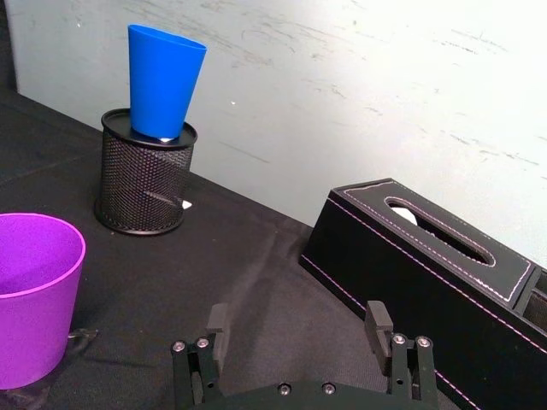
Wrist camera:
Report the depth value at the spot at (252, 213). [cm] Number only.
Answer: 43.0
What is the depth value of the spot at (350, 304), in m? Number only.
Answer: 0.331
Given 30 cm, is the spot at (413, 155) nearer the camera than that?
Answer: No.
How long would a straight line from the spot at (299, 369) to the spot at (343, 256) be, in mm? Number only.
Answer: 115
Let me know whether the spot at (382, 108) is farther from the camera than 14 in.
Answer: Yes.
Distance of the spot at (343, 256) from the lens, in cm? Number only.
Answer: 32.8
